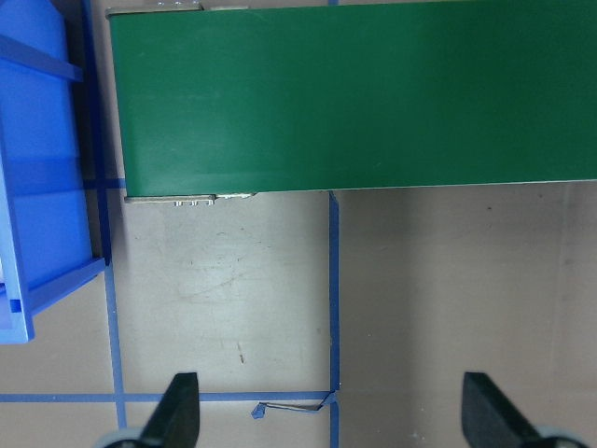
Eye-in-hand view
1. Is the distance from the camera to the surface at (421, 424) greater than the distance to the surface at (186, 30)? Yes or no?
yes
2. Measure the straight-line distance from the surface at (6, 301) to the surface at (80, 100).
Roughly 20.6 cm.
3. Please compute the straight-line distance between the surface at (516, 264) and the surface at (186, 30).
39.1 cm
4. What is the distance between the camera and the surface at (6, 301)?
I'd say 33.8 cm.
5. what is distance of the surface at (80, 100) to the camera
Around 43.0 cm.
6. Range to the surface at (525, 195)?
About 44.3 cm.
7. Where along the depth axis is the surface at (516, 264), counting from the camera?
The depth is 45.4 cm.
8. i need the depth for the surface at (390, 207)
44.6 cm from the camera.
